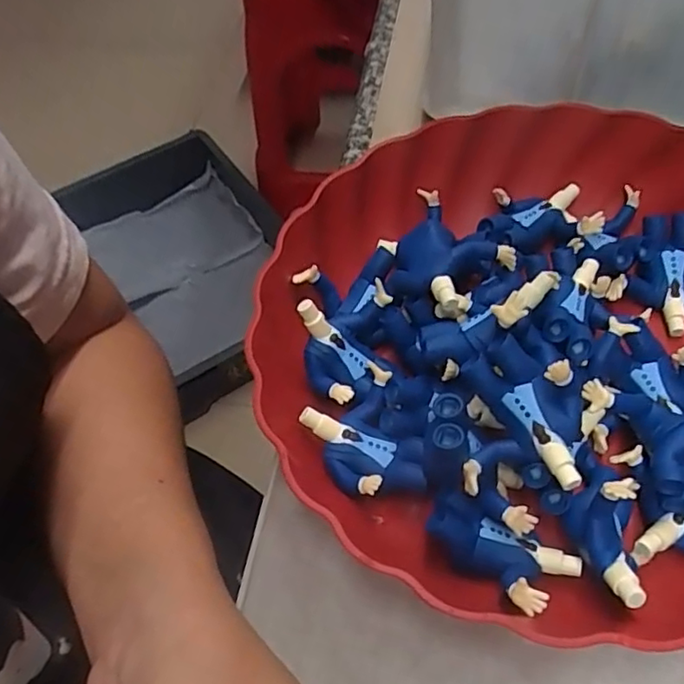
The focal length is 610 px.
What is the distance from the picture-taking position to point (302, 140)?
159.3 centimetres

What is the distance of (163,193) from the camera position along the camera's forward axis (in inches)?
60.35

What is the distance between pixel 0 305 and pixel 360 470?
13.6 cm

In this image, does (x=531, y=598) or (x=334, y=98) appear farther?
(x=334, y=98)

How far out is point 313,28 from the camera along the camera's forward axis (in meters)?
1.09

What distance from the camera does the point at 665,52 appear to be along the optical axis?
1.035 ft

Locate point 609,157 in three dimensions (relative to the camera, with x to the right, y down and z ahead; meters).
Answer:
(0.130, -0.086, 0.297)

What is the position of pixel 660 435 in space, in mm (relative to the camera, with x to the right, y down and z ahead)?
(117, 35, 211)

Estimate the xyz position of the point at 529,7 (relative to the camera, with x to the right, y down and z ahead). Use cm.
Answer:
(8.9, -15.3, 30.0)

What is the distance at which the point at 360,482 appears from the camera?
0.750ft

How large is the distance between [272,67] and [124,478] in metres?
1.12

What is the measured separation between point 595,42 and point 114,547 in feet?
1.05

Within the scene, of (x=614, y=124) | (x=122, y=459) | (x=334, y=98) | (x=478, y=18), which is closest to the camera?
(x=122, y=459)

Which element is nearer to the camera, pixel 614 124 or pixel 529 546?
pixel 529 546

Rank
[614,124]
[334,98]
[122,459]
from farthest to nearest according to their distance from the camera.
1. [334,98]
2. [614,124]
3. [122,459]

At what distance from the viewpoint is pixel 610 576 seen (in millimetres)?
189

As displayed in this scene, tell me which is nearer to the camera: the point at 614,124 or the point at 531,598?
the point at 531,598

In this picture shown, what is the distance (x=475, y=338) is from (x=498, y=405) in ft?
0.10

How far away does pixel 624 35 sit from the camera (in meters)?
0.31

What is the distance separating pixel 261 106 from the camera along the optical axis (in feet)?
3.95

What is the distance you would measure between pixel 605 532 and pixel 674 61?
255 mm

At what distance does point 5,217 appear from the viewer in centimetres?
23.7

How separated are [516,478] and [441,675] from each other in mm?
80
